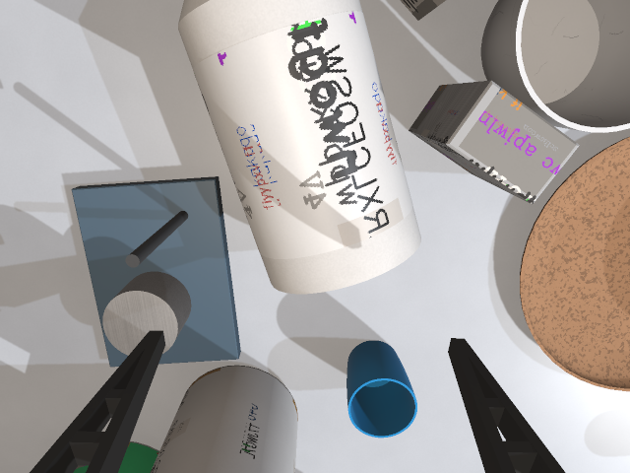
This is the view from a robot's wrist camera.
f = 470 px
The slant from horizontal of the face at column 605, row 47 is 73°.
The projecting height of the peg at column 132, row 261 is 6.6 cm.
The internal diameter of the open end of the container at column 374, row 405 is 3.0 cm.
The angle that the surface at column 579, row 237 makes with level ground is 0°.
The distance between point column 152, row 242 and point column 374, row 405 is 14.4 cm.
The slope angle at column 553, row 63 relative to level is 0°.
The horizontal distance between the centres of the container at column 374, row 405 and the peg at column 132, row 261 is 12.8 cm.
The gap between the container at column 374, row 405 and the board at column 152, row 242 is 5.8 cm.
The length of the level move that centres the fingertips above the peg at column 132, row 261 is 6.4 cm.
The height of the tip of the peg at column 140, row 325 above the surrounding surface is 2.5 cm.
